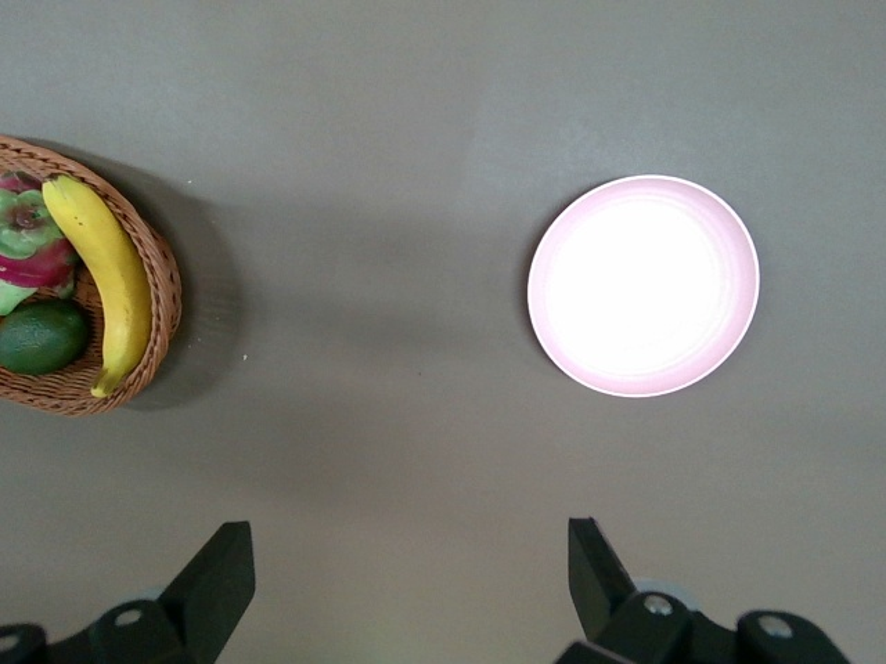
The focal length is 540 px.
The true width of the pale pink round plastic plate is 19.6 cm.
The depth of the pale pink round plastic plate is 47.8 cm.
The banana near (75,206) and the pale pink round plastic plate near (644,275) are 47.8 cm apart.
